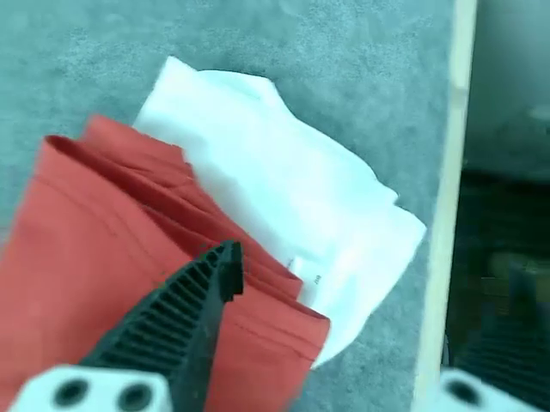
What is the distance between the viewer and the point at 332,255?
0.184 m

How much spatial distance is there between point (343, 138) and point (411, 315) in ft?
0.299

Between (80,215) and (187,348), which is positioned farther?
(80,215)

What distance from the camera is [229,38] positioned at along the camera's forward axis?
0.689 feet

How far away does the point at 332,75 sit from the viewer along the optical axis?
198 millimetres

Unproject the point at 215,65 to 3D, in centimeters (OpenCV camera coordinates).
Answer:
(-3.0, -7.3, 21.2)

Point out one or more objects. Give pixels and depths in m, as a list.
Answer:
- folded white shirt (284, 197): 0.191 m

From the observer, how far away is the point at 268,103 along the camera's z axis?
0.196 m

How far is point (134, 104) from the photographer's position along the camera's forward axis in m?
0.229

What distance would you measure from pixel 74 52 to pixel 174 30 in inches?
2.55

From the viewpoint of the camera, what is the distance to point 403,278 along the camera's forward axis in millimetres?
188

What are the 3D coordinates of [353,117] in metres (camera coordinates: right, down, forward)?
(0.042, -0.041, 0.195)

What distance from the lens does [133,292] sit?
160 millimetres

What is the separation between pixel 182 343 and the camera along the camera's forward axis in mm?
84

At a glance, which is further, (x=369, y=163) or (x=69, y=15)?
(x=69, y=15)

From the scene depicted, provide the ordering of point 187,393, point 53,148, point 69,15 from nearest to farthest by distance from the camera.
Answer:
point 187,393 < point 53,148 < point 69,15

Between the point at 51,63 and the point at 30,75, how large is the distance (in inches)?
0.59

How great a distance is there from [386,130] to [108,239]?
5.38 inches
